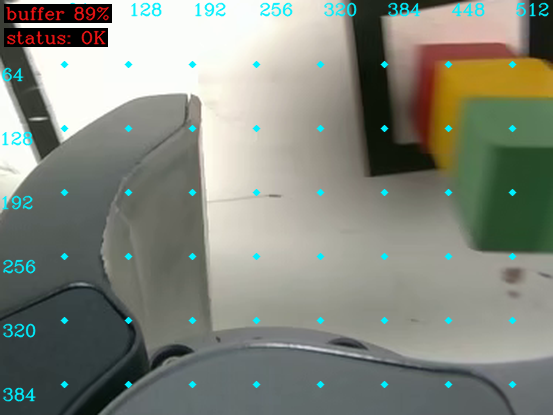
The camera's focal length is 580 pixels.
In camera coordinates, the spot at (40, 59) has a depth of 0.298 meters.
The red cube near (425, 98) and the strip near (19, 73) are 0.216 meters apart.
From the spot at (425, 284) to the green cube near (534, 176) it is 0.184 meters.
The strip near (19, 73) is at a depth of 0.303 meters.
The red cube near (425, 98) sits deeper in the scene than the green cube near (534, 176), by 0.093 meters.
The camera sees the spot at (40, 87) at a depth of 0.308 meters.
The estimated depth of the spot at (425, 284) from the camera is 0.370 meters.
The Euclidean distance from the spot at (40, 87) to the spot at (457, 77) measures 0.216 meters.
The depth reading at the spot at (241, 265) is 0.369 meters.
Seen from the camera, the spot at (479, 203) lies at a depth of 0.202 meters.
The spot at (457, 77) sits 0.237 meters from the camera.
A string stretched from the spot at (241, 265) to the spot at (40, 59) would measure 0.173 meters.
